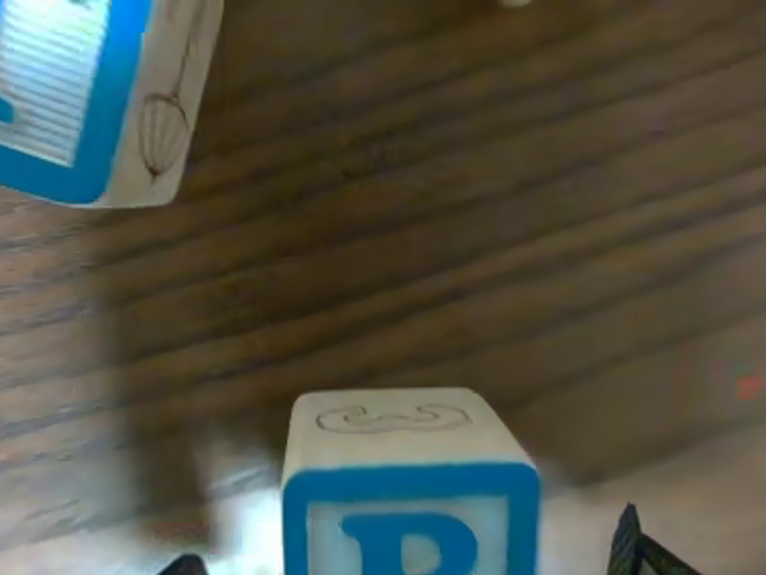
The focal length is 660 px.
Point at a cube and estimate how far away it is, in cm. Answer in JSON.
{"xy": [412, 486], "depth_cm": 7.3}
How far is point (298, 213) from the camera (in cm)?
9.4
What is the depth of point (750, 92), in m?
0.097
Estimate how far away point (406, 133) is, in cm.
9.3
